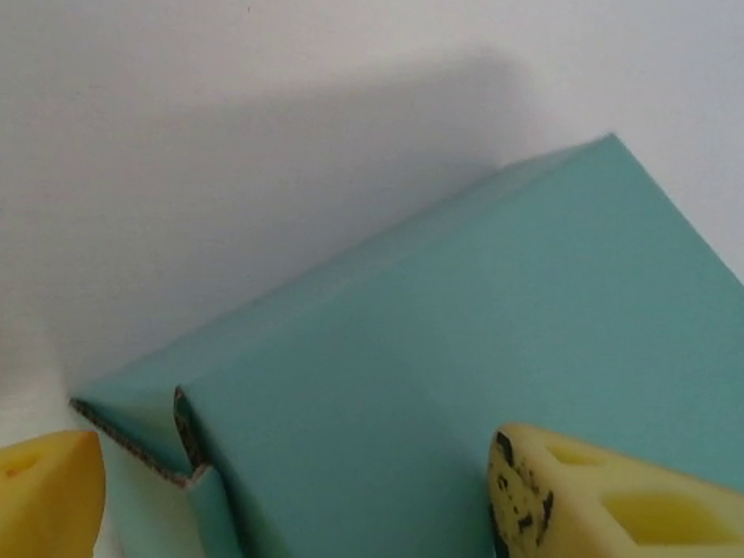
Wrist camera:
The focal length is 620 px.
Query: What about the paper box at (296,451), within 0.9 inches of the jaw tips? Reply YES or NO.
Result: YES
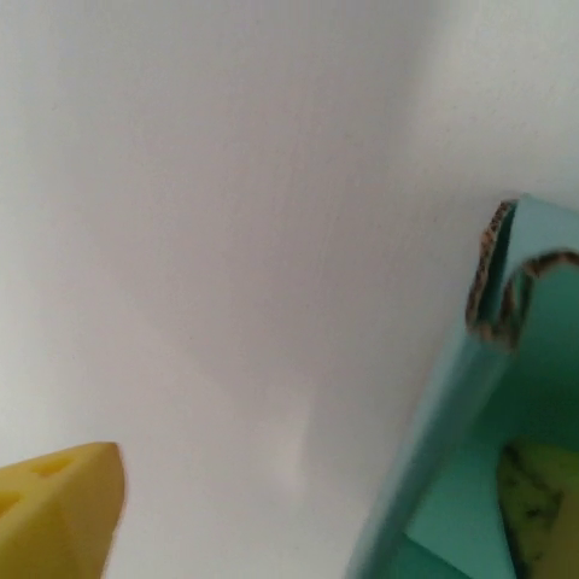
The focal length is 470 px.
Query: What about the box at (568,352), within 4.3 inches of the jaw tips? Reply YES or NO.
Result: YES
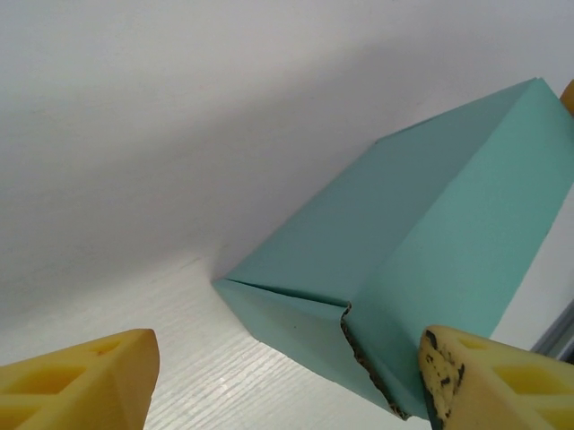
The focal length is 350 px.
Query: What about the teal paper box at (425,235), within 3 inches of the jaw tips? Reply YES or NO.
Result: YES
